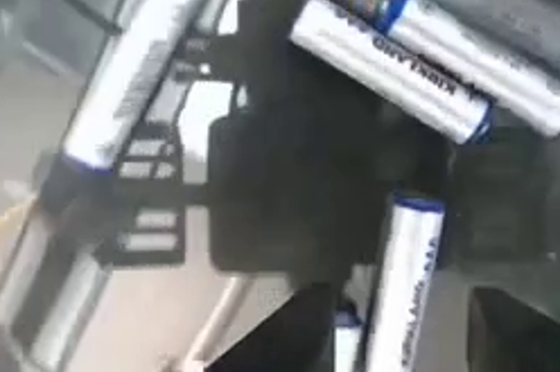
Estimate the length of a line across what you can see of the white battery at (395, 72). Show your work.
Actual size: about 4.1 cm
Edge pixels: (301, 15), (485, 128)
Size in pixels = sqrt((485 - 301)^2 + (128 - 15)^2) = 216 px
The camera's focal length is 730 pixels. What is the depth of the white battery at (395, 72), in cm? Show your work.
Distance from the camera = focal length * actual size / size in pixels = 730 * 4.1 / 216 = 13.9 cm
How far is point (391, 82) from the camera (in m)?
0.14
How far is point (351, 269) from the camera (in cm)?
15.5
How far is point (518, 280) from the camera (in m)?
0.16
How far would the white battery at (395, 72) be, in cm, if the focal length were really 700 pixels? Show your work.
Distance from the camera = focal length * actual size / size in pixels = 700 * 4.1 / 216 = 13.3 cm
